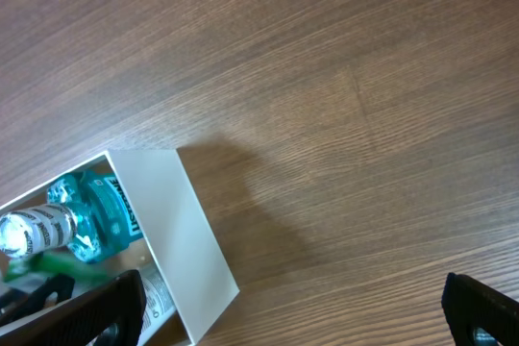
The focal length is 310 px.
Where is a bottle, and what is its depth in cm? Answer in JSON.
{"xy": [86, 220], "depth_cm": 23.5}
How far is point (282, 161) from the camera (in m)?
0.344
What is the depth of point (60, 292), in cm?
26.0
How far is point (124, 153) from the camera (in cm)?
28.3
